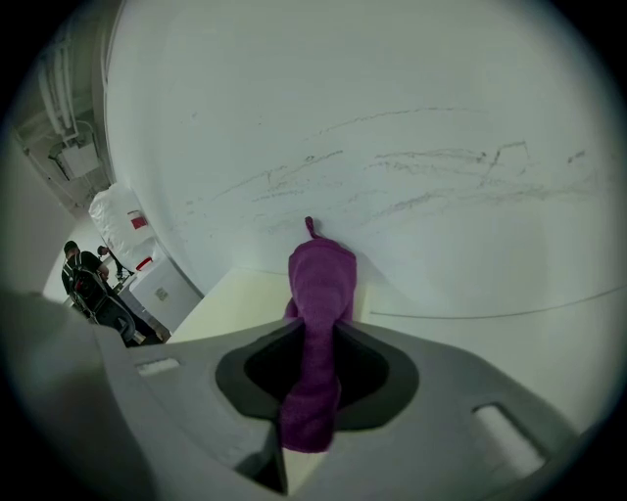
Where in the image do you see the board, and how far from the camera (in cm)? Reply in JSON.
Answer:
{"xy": [240, 302], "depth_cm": 18.1}

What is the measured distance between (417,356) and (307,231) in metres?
0.12

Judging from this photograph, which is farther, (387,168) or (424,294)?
(424,294)

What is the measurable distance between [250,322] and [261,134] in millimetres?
190

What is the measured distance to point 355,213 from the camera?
0.11 meters

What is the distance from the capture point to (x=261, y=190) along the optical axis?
0.438ft

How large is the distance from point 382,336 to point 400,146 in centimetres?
11.4

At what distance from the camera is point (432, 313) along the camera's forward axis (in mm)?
133

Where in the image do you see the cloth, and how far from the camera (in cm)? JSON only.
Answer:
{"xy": [318, 295], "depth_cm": 10.4}

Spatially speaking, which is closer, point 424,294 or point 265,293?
point 424,294

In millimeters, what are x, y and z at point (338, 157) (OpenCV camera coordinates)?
(17, -61, 90)

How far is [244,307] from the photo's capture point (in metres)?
0.17

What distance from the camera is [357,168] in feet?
0.30

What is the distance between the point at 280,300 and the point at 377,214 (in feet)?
0.46

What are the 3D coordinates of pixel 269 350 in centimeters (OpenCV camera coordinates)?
(-2.2, 5.4, 6.6)

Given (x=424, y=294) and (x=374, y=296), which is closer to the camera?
(x=424, y=294)

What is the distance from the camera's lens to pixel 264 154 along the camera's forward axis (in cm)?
11.0

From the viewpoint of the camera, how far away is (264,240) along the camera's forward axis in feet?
0.57

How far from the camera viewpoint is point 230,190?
150 mm
